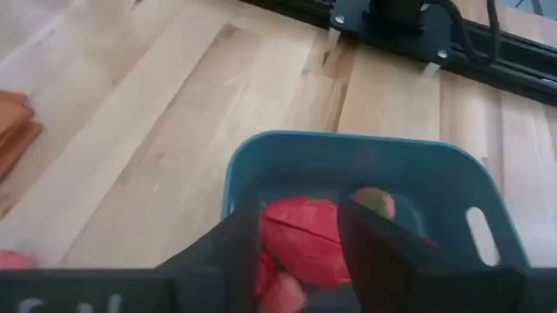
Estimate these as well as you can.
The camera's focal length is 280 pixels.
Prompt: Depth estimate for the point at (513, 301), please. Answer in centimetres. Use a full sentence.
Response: From the lens, the point at (513, 301) is about 3.8 centimeters away.

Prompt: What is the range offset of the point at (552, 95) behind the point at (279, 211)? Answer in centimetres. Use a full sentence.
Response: The depth of the point at (552, 95) exceeds that of the point at (279, 211) by 12.0 centimeters.

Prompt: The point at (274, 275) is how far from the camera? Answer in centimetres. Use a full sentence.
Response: Looking through the camera, the point at (274, 275) is about 17.3 centimeters away.

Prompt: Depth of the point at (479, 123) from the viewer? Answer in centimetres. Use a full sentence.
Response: As far as I can tell, the point at (479, 123) is 27.2 centimeters from the camera.

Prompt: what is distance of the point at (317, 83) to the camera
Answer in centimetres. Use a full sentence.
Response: From the viewpoint of this photo, the point at (317, 83) is 26.7 centimeters away.

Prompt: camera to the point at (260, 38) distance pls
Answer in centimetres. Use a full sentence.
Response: Relative to the camera, the point at (260, 38) sits at a depth of 28.6 centimeters.

